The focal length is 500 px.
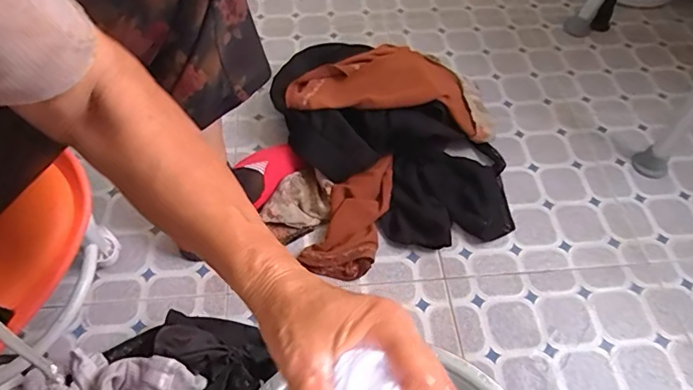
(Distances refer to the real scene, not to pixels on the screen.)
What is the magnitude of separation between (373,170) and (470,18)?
0.502 meters

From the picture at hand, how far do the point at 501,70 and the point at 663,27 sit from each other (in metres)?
0.408

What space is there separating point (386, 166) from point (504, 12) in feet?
1.783

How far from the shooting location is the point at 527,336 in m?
0.649

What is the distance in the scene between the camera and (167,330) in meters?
0.597

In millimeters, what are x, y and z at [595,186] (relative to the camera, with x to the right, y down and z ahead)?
(399, -13, 799)

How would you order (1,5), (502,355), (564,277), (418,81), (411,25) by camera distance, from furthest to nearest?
(411,25)
(418,81)
(564,277)
(502,355)
(1,5)

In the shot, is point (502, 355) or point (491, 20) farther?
point (491, 20)

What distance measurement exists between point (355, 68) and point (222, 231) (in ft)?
1.783

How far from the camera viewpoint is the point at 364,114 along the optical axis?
762 mm

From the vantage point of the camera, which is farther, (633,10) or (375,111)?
(633,10)

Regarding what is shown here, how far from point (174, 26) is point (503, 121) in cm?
61.3

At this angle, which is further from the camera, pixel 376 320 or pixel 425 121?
pixel 425 121

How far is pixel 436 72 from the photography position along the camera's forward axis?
827 mm

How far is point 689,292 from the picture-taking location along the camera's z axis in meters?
0.685

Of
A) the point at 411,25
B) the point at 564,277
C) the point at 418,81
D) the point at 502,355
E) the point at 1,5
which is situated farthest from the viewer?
the point at 411,25

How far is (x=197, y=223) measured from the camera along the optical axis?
1.058 feet

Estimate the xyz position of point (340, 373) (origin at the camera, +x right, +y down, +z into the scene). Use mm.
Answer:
(-3, 91, 256)

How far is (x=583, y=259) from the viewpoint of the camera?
714 mm

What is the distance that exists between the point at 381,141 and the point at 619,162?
40.4 cm

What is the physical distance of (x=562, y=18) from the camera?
3.479 feet

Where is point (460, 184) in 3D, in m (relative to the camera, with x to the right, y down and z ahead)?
(0.172, -0.016, 0.754)

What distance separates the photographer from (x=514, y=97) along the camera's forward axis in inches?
36.18
